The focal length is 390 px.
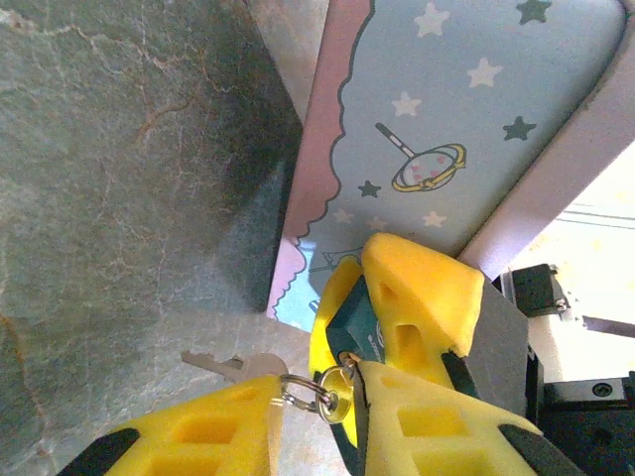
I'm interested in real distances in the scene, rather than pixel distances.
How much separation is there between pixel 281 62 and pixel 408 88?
101 mm

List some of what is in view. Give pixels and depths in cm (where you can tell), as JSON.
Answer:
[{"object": "grey table", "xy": [119, 149], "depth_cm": 9.7}, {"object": "small metal ring", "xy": [301, 393]}, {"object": "padlock", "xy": [349, 322], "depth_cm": 11.4}, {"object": "pastel tin", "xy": [466, 109], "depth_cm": 9.5}, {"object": "key", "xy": [233, 366]}]

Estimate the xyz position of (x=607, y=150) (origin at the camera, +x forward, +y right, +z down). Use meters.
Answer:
(0.088, 0.067, -0.020)

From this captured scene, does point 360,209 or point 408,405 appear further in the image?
point 360,209

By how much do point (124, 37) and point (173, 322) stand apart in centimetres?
8.5

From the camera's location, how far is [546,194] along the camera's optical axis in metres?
0.100

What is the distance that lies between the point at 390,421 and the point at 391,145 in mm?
73

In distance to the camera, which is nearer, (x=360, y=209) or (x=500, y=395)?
(x=500, y=395)

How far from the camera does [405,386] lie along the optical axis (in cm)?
7.4

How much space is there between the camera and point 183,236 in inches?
5.03

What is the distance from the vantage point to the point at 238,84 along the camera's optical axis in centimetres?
14.6

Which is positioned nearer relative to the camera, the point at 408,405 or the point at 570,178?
the point at 408,405

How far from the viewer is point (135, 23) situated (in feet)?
0.312

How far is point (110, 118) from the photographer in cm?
9.3

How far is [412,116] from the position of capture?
10.1 centimetres

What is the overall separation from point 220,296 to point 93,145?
0.083 m

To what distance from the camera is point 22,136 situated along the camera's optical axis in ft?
0.242

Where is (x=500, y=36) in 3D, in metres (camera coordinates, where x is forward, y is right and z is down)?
(0.082, 0.040, -0.043)
